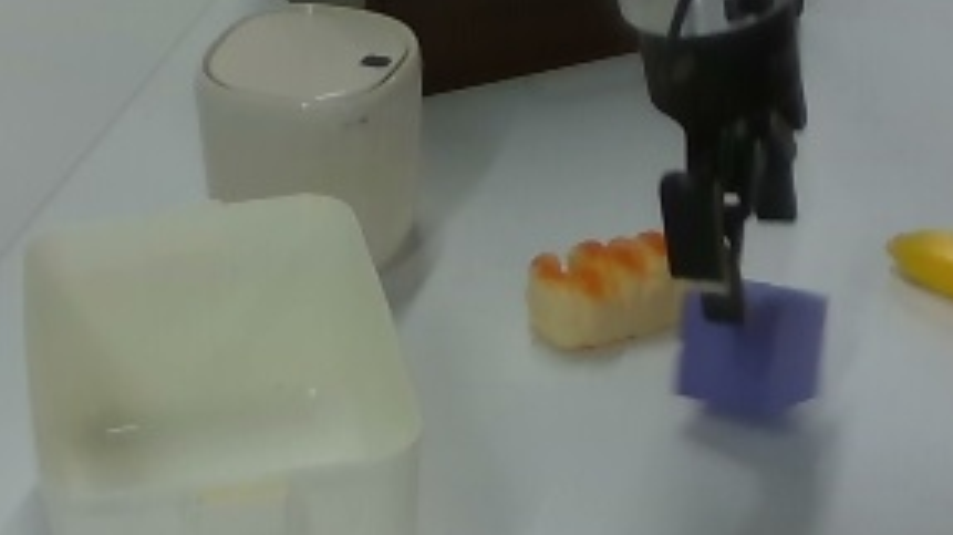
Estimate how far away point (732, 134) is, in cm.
99.7
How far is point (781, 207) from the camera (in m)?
1.098
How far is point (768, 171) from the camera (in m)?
1.087
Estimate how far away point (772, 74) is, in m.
0.973
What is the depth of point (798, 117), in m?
1.083
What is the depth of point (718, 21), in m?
0.944
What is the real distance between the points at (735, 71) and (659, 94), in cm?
4.4
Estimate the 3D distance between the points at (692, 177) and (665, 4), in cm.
8.9
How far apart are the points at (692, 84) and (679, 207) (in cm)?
6.0
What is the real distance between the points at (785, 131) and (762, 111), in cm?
7.4
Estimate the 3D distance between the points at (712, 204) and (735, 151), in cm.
4.1
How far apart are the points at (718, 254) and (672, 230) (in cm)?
2.5
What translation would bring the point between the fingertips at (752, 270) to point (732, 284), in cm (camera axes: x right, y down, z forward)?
-2.3, 0.9, -4.9
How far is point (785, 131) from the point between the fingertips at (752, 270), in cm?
7.8
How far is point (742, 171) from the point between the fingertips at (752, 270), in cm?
8.8
